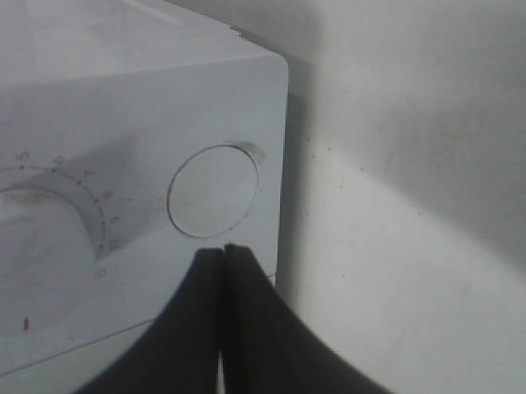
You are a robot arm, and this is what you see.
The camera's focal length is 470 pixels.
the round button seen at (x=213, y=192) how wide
1.4 in
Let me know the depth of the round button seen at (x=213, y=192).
6.4 in
